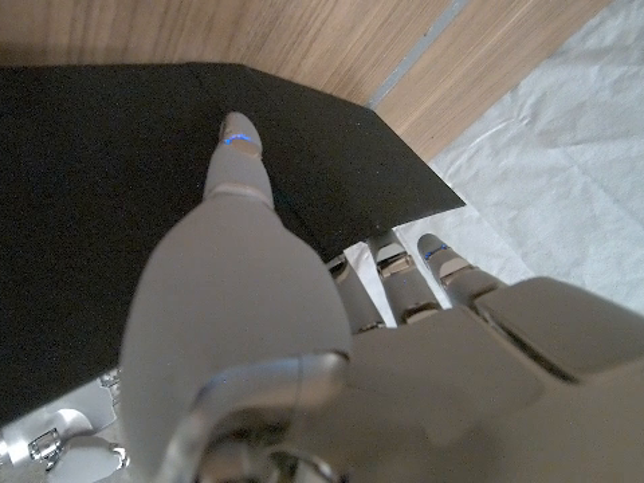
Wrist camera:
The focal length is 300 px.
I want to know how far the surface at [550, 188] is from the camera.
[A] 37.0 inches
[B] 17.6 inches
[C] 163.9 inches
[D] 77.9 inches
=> B
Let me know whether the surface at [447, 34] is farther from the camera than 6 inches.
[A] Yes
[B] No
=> A
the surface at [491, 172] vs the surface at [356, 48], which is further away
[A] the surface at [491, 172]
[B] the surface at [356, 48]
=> A
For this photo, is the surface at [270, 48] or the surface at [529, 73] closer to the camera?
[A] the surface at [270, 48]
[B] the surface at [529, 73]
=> A
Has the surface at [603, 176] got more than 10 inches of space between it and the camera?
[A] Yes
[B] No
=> A
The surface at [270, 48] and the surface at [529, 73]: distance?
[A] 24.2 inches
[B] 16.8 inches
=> B
